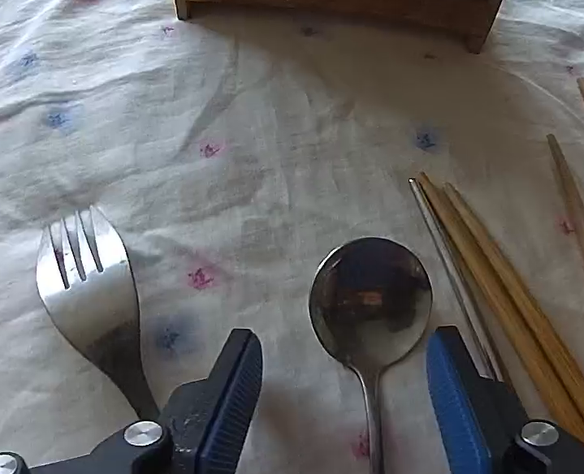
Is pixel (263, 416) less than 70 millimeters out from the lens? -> no
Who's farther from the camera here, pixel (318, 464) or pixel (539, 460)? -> That would be pixel (318, 464).
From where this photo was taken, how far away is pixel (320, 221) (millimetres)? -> 156 millimeters, roughly.
